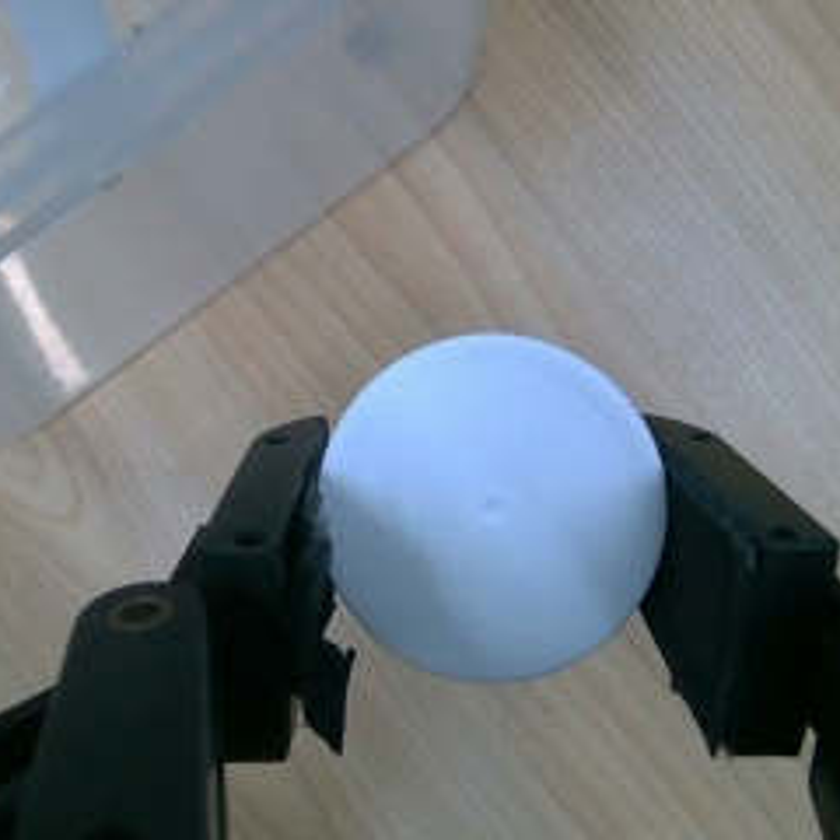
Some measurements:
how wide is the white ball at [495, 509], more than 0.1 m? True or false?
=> false
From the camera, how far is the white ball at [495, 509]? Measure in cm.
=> The white ball at [495, 509] sits about 8.5 cm away.
